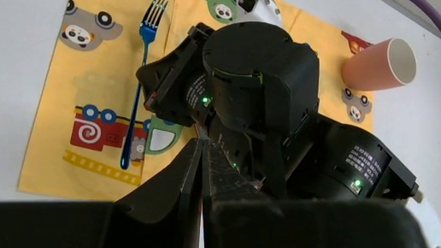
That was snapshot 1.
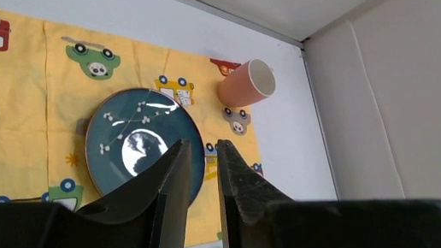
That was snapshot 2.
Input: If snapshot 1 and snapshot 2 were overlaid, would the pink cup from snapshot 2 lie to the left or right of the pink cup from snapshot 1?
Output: Left
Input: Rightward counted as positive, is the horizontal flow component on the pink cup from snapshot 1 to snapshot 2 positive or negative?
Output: Negative
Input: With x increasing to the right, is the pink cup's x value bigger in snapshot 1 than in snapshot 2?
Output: Yes
